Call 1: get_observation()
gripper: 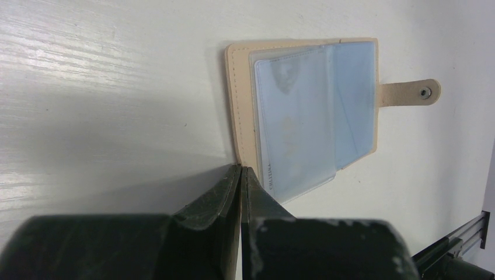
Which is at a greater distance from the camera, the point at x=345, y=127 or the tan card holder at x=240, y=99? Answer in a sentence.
In this photo, of the point at x=345, y=127 and the tan card holder at x=240, y=99, the more distant one is the point at x=345, y=127.
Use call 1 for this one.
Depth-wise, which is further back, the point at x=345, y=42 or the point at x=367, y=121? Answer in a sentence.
Of the point at x=345, y=42 and the point at x=367, y=121, the one sitting further away is the point at x=367, y=121.
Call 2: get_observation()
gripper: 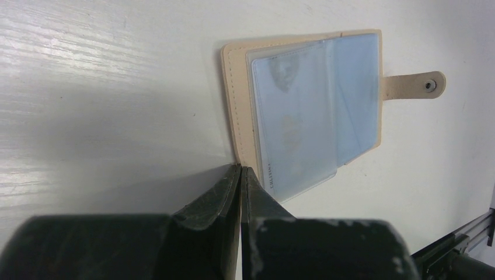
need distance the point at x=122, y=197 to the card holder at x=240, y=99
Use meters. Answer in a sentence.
As the crow flies, the point at x=122, y=197 to the card holder at x=240, y=99 is 0.079m.
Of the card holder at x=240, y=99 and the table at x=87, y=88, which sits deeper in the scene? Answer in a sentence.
Of the card holder at x=240, y=99 and the table at x=87, y=88, the one with the larger depth is the card holder.
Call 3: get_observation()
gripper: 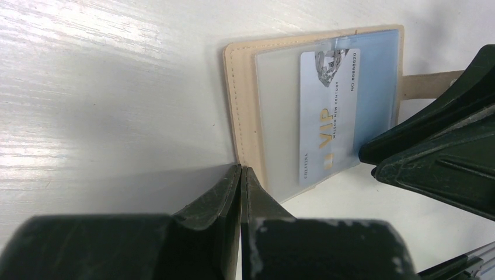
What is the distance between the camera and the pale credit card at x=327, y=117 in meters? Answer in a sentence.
From the lens, the pale credit card at x=327, y=117 is about 0.173m away.
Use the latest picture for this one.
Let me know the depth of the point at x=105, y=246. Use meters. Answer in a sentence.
The z-distance from the camera to the point at x=105, y=246 is 0.032m.
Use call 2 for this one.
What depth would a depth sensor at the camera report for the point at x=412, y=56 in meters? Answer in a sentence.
Along the camera's viewing axis, the point at x=412, y=56 is 0.259m out.
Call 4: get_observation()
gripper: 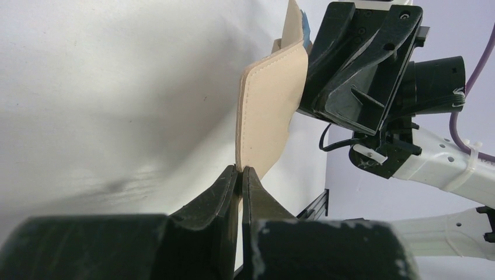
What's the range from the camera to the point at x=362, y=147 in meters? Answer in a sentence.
Seen from the camera, the point at x=362, y=147 lies at a depth of 0.301m.
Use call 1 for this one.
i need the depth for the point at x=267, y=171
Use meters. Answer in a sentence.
The distance between the lens and the point at x=267, y=171 is 0.166m.
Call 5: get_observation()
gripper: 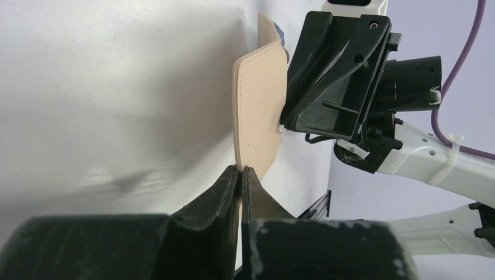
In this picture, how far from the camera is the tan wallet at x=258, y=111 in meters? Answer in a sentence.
Relative to the camera, the tan wallet at x=258, y=111 sits at a depth of 0.139m.
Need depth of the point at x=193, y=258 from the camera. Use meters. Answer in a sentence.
Measured from the camera, the point at x=193, y=258 is 0.049m away.
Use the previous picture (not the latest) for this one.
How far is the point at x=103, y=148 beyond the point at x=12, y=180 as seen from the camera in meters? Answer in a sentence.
Relative to the camera, the point at x=103, y=148 is deeper than the point at x=12, y=180 by 0.035m.
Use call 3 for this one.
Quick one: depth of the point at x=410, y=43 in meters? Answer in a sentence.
The range from the camera to the point at x=410, y=43 is 0.213m.
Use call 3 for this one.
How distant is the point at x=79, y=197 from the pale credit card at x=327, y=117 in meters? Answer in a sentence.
The pale credit card at x=327, y=117 and the point at x=79, y=197 sit about 0.149m from each other.
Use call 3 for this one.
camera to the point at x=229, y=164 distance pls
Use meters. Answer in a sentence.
Looking through the camera, the point at x=229, y=164 is about 0.152m away.
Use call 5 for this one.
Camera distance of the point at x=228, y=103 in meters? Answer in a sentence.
The z-distance from the camera to the point at x=228, y=103 is 0.239m.
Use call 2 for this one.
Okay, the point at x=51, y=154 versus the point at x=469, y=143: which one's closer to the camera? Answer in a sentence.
Between the point at x=51, y=154 and the point at x=469, y=143, the one more in the foreground is the point at x=51, y=154.
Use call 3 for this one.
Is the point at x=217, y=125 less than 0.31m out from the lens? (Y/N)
Y
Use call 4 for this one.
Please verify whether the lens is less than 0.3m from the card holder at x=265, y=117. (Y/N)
Y
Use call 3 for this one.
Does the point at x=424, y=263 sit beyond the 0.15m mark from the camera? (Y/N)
Y
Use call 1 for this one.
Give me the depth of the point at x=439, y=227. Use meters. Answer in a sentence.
The camera depth at the point at x=439, y=227 is 0.411m.
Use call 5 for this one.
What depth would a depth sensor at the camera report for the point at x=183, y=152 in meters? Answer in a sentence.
Measured from the camera, the point at x=183, y=152 is 0.192m away.
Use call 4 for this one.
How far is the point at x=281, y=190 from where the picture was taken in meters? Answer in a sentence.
The point at x=281, y=190 lies at roughly 0.431m from the camera.
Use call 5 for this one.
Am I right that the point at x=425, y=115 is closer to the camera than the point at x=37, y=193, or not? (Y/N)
N
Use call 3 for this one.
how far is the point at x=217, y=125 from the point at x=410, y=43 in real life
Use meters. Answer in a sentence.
Going straight from the point at x=410, y=43 to the point at x=217, y=125 covers 0.185m.
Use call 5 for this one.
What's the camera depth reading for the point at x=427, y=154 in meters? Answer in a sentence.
The camera sees the point at x=427, y=154 at a depth of 0.301m.
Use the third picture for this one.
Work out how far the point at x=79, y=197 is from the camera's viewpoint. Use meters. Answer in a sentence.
The point at x=79, y=197 has a depth from the camera of 0.115m.
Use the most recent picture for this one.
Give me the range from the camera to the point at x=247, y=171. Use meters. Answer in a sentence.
The point at x=247, y=171 has a depth from the camera of 0.130m.
